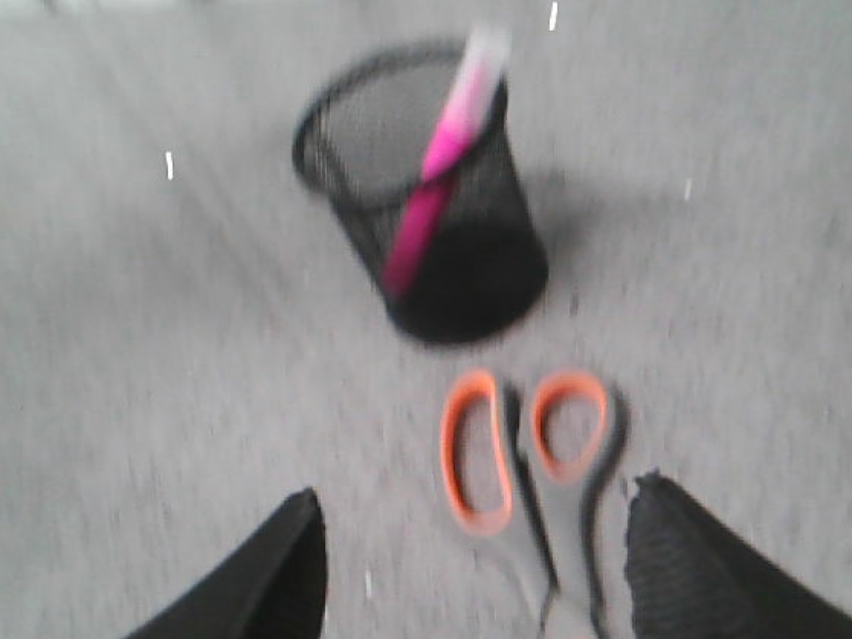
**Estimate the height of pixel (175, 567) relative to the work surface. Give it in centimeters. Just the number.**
0.0

